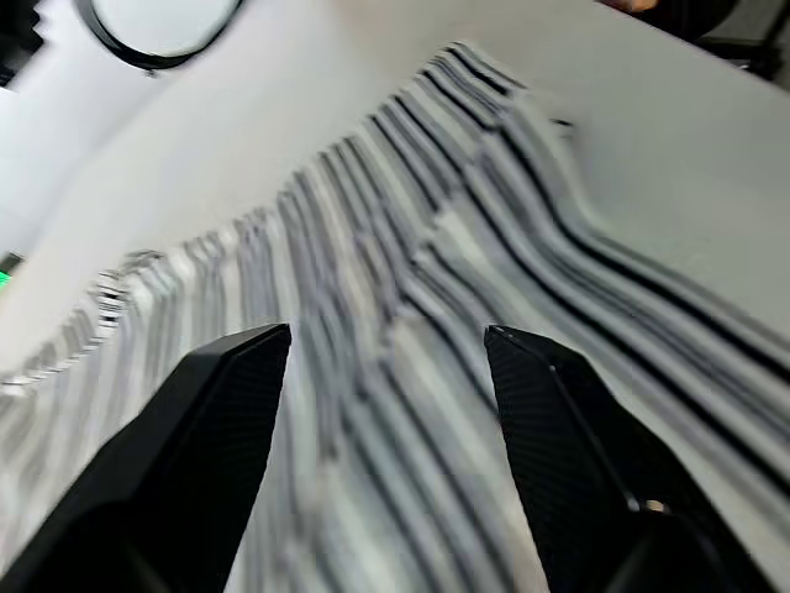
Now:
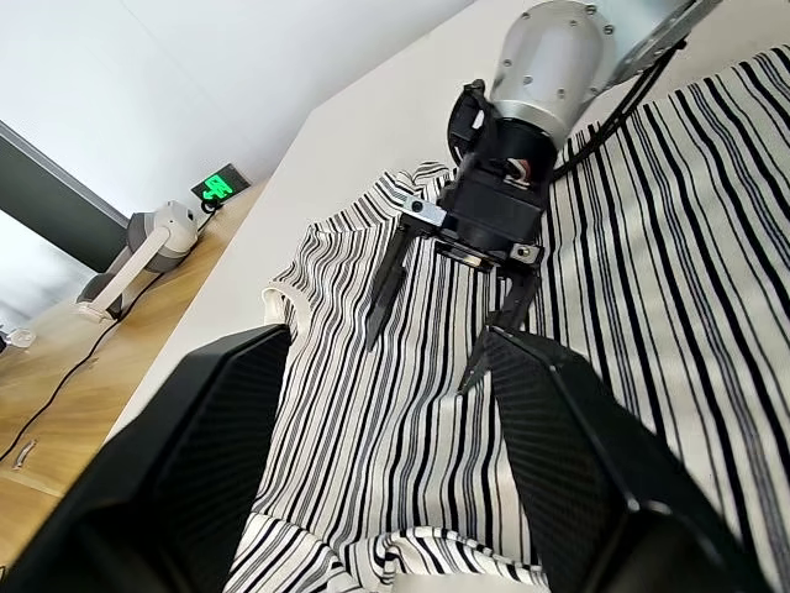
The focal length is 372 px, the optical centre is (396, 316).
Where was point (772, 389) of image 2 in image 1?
[618, 387]
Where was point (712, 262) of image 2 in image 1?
[505, 238]
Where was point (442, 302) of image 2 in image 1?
hidden
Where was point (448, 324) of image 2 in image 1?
hidden
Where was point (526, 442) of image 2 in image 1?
on the gripper
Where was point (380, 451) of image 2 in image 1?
out of view
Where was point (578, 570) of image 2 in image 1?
on the gripper
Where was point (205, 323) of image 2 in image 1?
out of view
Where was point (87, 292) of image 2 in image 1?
out of view
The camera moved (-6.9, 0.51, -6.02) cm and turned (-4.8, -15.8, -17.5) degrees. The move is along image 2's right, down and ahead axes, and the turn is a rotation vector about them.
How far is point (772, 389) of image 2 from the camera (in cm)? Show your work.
Match in image 1: (618, 387)
Lens distortion: small
Corrected for the turn = (618, 387) rotated by (4.8, 15.8, 17.5) degrees = (742, 462)
Shift in y = 462 - 389 = 73 px
Pixels from centre = 462 - 316 = 146 px
Depth = (focal length * move down - pixels from centre * move ahead) / shift = (372 * 0.51 - 146 * (-6.02)) / 73 = (189.72 - (-878.92)) / 73 = 1068.64 / 73 = 14.6 cm
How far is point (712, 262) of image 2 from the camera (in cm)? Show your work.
Match in image 1: (505, 238)
Lens distortion: small
Corrected for the turn = (505, 238) rotated by (4.8, 15.8, 17.5) degrees = (660, 251)
Shift in x = 660 - 712 = -52 px
Pixels from centre = 660 - 396 = 264 px
Depth = (focal length * move right - pixels from centre * move ahead) / shift = (372 * (-6.9) - 264 * (-6.02)) / (-52) = (-2566.8 - (-1589.28)) / (-52) = -977.52 / (-52) = 18.8 cm
